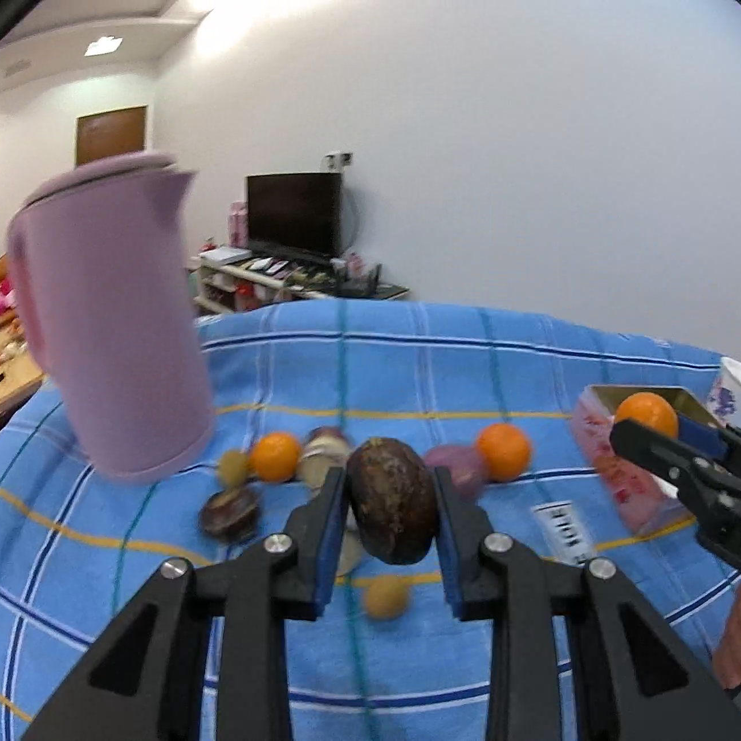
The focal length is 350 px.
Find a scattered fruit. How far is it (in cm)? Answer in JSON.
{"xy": [276, 456], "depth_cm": 22.7}
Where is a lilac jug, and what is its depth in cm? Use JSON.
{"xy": [108, 342], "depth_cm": 16.5}
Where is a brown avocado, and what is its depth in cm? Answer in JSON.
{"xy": [393, 499], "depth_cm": 9.2}
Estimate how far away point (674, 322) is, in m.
0.967
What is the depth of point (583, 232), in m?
1.061
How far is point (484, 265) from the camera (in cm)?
136.8
